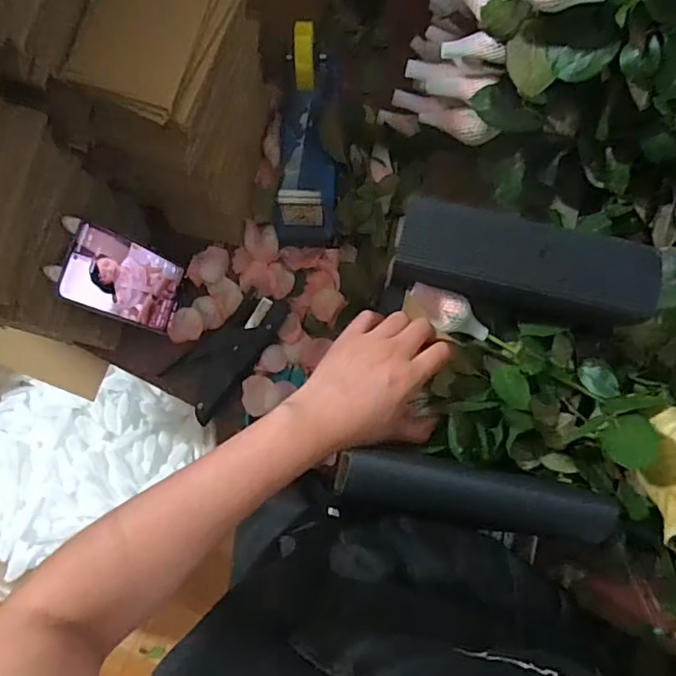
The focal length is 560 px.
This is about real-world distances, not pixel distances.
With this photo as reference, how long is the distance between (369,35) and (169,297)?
15.05 inches

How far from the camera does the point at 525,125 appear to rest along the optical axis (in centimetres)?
51.9

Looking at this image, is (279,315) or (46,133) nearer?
(46,133)

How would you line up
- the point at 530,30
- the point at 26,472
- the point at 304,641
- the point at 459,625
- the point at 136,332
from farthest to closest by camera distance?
the point at 26,472
the point at 136,332
the point at 530,30
the point at 459,625
the point at 304,641

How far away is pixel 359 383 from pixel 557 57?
12.11 inches

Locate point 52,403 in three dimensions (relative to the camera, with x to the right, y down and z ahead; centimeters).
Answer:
(-58.4, 13.5, 113.5)

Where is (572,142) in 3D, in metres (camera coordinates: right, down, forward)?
(0.227, -0.190, 0.537)

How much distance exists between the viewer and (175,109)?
0.39 metres

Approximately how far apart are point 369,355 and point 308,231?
0.682ft

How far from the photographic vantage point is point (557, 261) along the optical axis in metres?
0.45

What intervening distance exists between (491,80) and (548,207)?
16.5 centimetres

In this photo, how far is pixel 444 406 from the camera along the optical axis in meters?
0.48

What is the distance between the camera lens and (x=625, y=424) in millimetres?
432

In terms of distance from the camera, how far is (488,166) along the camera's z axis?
587mm

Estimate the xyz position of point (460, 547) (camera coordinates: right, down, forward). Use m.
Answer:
(0.101, 0.172, 0.457)

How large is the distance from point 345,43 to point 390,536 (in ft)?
1.79

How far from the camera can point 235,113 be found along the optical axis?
0.52 meters

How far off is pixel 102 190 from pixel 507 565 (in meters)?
0.49

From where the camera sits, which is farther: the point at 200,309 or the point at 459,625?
the point at 200,309

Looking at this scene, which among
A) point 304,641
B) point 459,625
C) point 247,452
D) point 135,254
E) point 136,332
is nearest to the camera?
point 304,641

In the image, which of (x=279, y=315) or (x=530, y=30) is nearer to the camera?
(x=530, y=30)

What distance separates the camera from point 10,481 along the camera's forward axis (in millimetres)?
1125

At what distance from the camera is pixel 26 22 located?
354 millimetres
